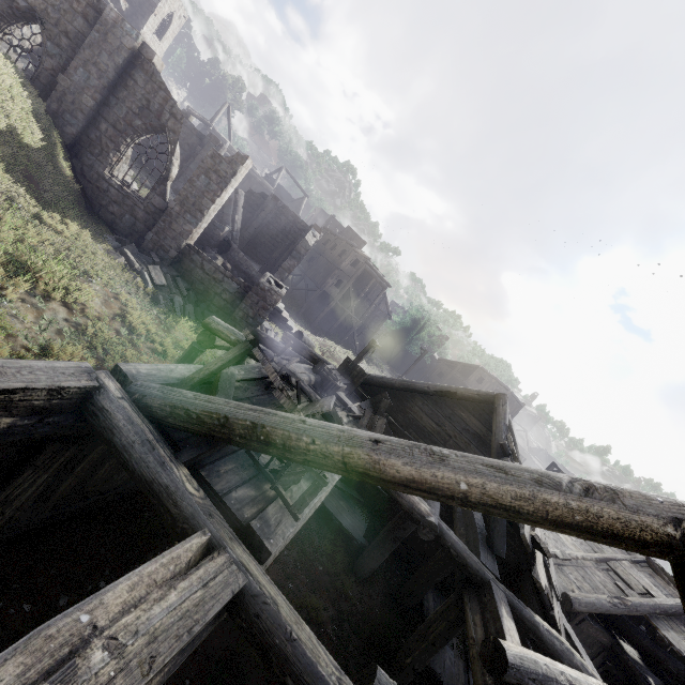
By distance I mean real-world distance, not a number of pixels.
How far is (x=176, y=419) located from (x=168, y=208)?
45.5 ft

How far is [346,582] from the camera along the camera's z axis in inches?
356

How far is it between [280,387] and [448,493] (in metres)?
2.50

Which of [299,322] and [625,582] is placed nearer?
[625,582]

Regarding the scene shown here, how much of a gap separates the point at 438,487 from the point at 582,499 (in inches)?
40.2

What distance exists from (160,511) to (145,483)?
0.30 metres

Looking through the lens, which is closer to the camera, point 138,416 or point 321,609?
point 138,416

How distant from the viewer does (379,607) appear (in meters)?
9.40

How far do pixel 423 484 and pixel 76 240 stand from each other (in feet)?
44.7

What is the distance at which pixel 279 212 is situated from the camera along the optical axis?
33.1 meters

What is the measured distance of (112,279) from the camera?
11586mm

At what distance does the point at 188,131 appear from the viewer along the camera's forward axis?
85.8 feet

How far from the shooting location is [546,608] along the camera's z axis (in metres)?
7.45

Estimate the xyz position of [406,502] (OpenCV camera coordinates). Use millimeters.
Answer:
(1381, 3469, 7426)

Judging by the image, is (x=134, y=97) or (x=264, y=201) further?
(x=264, y=201)

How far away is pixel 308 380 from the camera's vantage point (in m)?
9.00

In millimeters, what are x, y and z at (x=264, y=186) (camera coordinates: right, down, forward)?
(-9551, -19168, 42156)

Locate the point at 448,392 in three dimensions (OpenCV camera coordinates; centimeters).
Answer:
(360, 168, 1159)

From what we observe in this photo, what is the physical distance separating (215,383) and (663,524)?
504 cm

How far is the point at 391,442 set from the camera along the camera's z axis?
3039 millimetres

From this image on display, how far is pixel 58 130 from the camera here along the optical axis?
13227mm

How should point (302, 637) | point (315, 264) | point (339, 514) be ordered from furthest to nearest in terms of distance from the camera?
1. point (315, 264)
2. point (339, 514)
3. point (302, 637)

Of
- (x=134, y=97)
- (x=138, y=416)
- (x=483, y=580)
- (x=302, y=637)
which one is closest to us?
(x=302, y=637)
